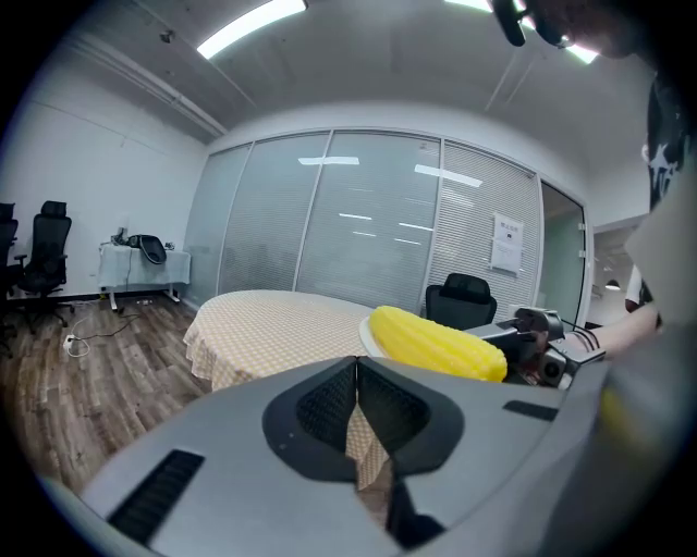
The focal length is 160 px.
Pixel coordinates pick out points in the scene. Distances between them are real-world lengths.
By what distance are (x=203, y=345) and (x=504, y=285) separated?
6.048 ft

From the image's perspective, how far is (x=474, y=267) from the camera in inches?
45.21

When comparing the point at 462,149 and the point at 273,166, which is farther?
the point at 273,166

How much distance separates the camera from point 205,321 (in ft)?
1.346

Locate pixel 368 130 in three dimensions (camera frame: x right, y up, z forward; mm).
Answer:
(171, 1455, 1280)

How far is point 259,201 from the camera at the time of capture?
1.542m

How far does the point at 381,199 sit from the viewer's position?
4.262 feet

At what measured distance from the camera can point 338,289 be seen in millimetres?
1389

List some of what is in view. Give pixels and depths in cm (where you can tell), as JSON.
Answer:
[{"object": "table", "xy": [286, 323], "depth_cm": 59.3}, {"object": "corn", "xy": [436, 342]}]

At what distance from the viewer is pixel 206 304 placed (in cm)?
54.1

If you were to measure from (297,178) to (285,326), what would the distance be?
4.920 ft

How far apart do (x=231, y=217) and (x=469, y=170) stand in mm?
2535

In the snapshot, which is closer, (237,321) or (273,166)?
(237,321)

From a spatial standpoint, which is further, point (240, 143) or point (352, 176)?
point (240, 143)

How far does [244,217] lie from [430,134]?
6.860 feet

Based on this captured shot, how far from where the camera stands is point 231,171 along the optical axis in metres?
1.641

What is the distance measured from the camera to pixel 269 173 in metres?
1.520

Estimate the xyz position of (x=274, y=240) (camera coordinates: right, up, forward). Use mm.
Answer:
(-744, 368, 1504)
